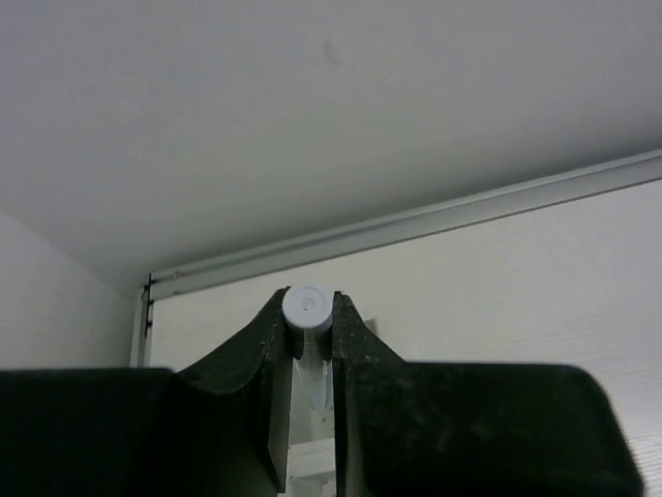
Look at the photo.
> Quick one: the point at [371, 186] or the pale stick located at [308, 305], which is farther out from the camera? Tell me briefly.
The more distant is the point at [371, 186].
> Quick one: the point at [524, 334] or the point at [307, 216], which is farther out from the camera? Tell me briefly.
The more distant is the point at [307, 216].
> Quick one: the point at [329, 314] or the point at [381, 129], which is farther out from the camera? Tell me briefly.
The more distant is the point at [381, 129].
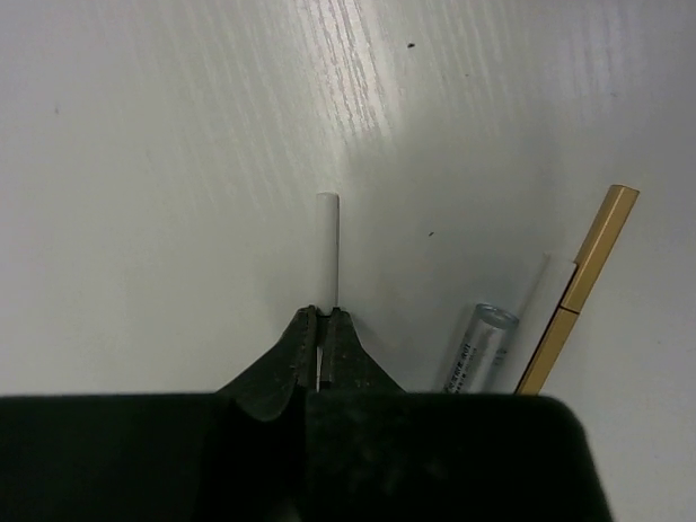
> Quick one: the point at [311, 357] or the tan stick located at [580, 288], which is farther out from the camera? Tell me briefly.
The more distant is the tan stick located at [580, 288].
